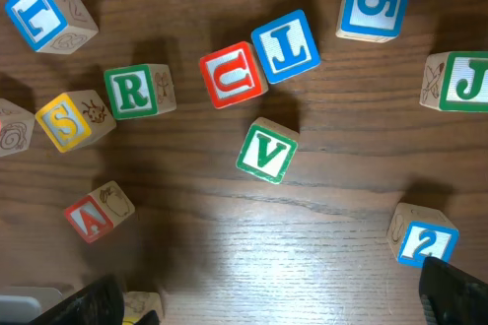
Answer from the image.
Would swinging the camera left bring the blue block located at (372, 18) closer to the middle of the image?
no
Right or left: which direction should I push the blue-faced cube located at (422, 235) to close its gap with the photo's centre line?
left
